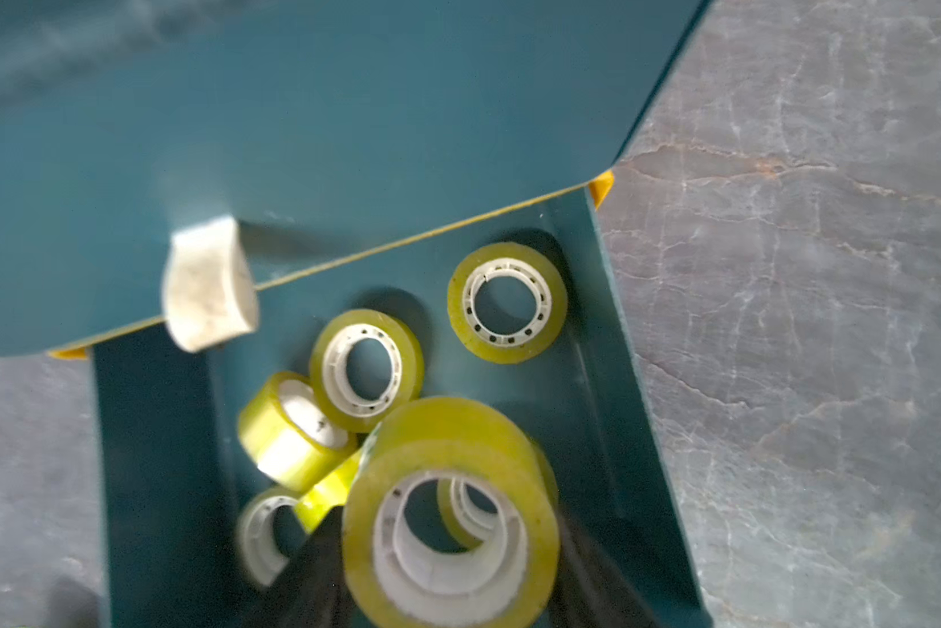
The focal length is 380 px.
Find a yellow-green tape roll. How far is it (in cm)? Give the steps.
Pixel: (445, 603)
Endpoints: (343, 525), (556, 525)
Size in the image = 556 − 343 = 213 px
True size ≈ 4.2 cm
Depth = focal length × true size ÷ size in the image = 380 × 4.2 ÷ 213 = 7.5 cm
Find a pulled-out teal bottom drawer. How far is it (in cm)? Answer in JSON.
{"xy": [182, 476], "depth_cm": 16.1}
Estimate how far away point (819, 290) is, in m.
0.16
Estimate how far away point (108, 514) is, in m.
0.13
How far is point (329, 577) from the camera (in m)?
0.08
